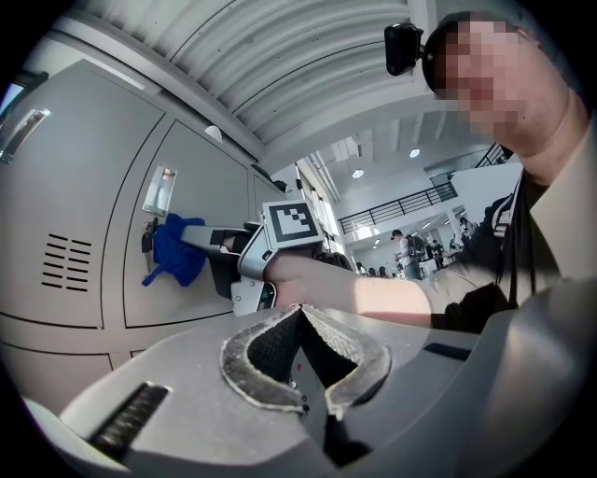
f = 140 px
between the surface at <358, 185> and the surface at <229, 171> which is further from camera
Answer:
The surface at <358, 185>
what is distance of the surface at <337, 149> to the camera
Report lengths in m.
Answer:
3.96 m
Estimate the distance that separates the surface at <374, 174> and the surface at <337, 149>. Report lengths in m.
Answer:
2.41 m
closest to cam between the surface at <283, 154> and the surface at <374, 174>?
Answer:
The surface at <283, 154>
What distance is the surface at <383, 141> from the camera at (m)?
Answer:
3.85 m
